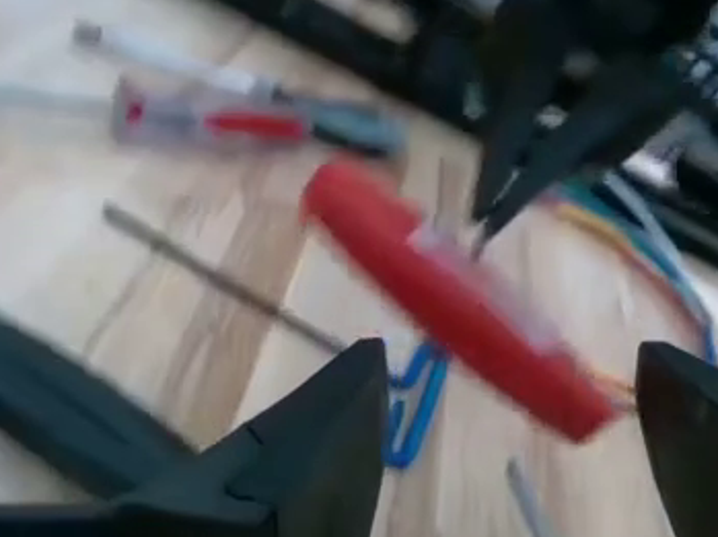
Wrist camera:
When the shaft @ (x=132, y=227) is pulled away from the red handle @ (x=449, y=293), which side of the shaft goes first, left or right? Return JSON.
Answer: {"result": "left"}
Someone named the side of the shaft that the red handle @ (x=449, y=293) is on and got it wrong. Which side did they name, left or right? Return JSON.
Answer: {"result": "left"}
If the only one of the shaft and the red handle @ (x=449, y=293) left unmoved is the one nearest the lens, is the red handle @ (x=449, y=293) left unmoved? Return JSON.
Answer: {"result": "yes"}
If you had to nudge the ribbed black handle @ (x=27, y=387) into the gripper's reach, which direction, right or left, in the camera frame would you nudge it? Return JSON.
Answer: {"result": "right"}
